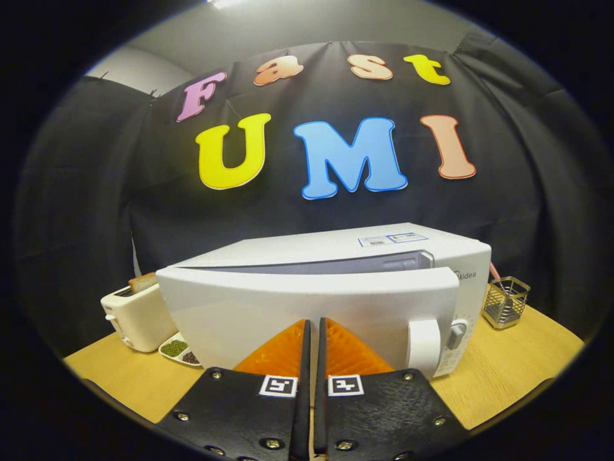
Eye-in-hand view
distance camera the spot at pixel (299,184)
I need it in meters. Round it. Somewhere near 0.66 meters.
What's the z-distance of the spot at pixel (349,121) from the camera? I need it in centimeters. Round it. I'd estimate 62 centimeters.
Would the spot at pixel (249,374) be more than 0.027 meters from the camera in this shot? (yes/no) Yes.
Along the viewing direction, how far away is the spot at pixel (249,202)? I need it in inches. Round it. It's about 27 inches away.
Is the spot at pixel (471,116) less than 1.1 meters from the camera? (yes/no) Yes.
